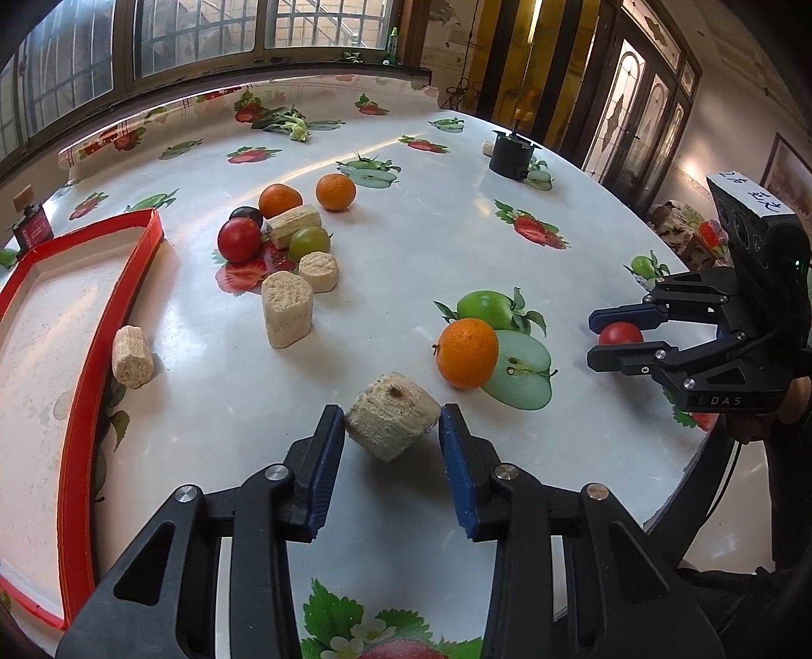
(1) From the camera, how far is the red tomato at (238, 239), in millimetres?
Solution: Approximately 188 mm.
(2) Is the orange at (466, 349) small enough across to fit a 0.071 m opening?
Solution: Yes.
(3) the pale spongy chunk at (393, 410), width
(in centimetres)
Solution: Approximately 3.2 cm.
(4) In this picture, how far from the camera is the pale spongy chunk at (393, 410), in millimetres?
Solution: Approximately 111 mm.
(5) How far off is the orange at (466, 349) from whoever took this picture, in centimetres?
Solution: Approximately 13.8 cm.
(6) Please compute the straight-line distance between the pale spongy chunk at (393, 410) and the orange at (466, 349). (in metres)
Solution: Approximately 0.048 m.
